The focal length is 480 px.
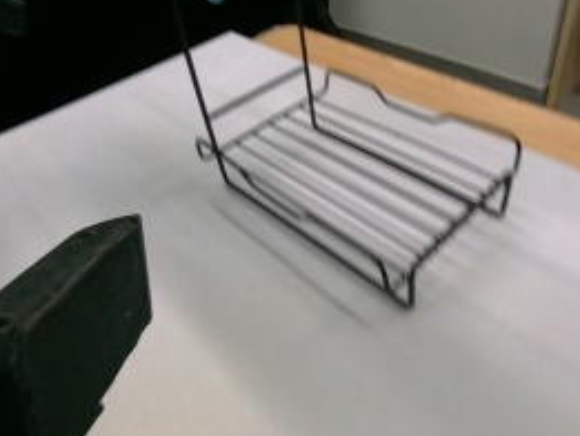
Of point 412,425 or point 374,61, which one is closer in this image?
point 412,425

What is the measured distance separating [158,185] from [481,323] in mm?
285

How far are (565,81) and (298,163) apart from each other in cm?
133.3

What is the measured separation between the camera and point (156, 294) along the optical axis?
13.29 inches

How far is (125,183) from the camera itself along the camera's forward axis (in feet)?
1.44

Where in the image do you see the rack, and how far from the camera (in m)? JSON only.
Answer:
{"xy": [376, 190], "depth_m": 0.381}

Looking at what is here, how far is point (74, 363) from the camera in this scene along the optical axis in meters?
0.07

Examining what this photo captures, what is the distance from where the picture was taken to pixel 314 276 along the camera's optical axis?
328mm

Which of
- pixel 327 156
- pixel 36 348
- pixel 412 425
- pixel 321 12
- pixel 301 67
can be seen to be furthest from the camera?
pixel 321 12

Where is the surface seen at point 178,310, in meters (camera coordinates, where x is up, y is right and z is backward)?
(-0.060, -0.072, -0.325)

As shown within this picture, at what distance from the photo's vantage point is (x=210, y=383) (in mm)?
283

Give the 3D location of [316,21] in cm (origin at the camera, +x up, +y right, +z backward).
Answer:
(67.7, 9.2, -163.2)

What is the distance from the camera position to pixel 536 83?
1.40 m

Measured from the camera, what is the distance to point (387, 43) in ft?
5.70

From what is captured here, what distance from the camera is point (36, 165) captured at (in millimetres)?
480

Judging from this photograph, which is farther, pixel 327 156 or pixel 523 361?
pixel 327 156

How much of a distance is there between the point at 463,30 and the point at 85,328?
1655 mm

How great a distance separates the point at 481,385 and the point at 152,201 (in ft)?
0.95
